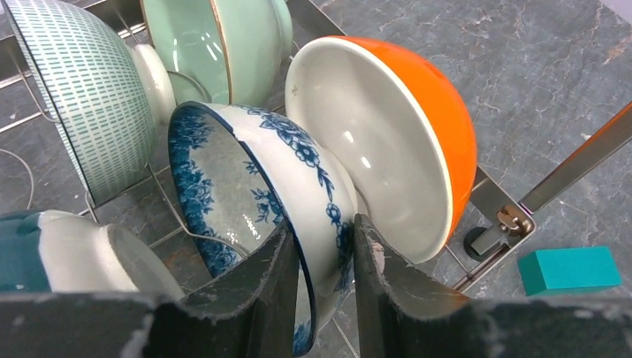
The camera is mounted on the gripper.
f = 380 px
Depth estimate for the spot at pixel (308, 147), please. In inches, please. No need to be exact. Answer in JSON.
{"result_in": 6}
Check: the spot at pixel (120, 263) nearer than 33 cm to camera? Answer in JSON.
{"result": true}
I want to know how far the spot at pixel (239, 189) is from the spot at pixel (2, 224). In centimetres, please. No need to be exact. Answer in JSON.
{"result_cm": 11}
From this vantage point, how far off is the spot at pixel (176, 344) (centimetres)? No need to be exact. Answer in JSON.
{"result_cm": 4}
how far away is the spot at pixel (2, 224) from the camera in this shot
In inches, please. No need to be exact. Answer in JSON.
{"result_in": 5}
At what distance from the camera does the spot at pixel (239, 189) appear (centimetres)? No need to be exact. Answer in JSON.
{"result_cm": 22}
